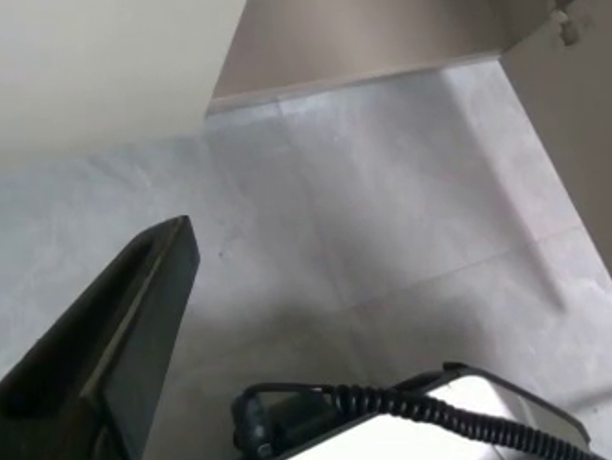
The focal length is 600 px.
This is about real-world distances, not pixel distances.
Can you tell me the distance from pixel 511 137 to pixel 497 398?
17.71 inches

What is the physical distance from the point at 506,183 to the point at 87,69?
0.577m

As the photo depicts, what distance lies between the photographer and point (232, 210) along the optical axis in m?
0.688

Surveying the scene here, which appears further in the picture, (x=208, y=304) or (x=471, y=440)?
(x=208, y=304)

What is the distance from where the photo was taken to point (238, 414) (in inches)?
18.13

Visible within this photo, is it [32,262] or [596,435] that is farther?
[596,435]

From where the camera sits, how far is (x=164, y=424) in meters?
0.623

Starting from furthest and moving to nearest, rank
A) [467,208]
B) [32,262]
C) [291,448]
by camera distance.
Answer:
[467,208]
[32,262]
[291,448]

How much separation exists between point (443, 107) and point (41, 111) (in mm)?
515

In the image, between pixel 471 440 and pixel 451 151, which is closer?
pixel 471 440

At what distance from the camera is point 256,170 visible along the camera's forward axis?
0.705m

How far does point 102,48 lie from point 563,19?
457mm

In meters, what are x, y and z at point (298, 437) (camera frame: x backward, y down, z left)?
(-0.452, 0.158, 0.005)

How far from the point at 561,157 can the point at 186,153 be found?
431 millimetres

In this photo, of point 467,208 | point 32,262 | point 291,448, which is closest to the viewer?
point 291,448

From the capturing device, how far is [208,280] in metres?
0.665

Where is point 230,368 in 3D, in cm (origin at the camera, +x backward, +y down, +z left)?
(-65.7, 15.1, 8.1)

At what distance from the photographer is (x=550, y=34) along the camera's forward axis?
623mm

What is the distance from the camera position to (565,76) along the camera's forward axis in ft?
2.064

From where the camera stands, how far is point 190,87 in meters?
0.502

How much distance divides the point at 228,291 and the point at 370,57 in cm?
29.3

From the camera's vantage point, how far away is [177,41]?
1.371 ft

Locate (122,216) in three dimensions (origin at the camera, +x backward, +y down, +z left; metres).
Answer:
(-0.650, -0.014, 0.190)
